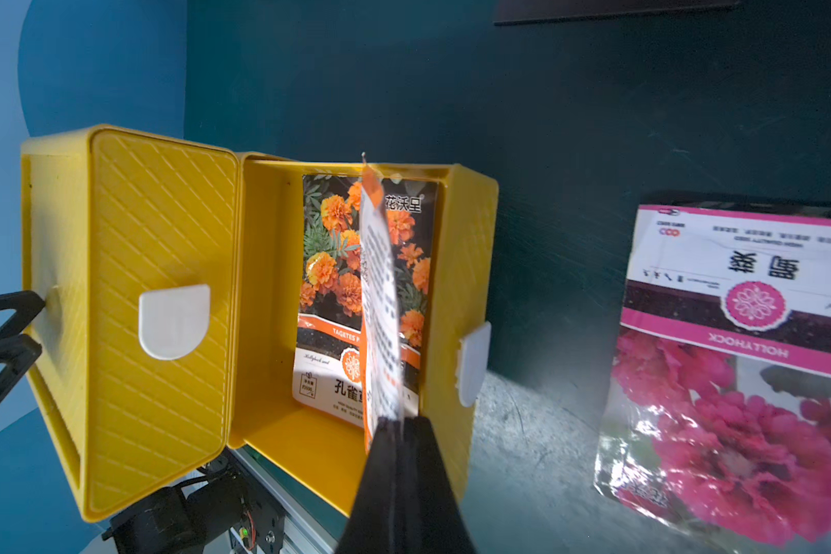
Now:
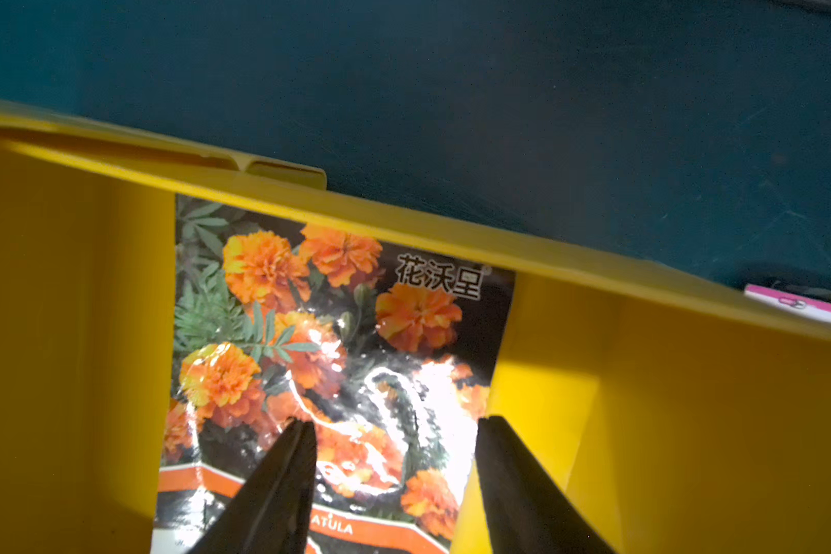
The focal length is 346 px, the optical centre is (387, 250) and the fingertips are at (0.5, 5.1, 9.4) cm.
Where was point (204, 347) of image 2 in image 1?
[315, 254]
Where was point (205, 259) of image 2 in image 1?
[314, 211]
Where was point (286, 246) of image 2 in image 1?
[342, 200]
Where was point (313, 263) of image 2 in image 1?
[352, 206]
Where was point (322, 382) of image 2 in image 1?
[360, 265]
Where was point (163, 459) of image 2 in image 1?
[299, 313]
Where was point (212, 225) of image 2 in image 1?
[316, 196]
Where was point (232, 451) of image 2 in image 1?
[326, 307]
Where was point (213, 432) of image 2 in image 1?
[319, 298]
